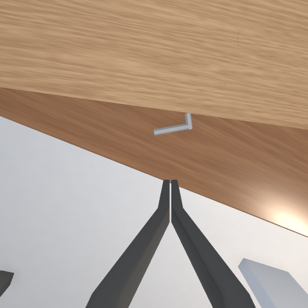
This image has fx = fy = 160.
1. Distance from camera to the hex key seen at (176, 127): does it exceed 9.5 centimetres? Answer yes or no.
yes
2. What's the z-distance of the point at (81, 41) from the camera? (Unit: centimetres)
11.7 centimetres
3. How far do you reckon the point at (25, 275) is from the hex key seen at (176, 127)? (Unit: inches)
52.3 inches
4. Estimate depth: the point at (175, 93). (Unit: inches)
5.0 inches
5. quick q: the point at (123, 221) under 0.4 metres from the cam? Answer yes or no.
no
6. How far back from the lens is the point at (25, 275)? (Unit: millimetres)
979 millimetres
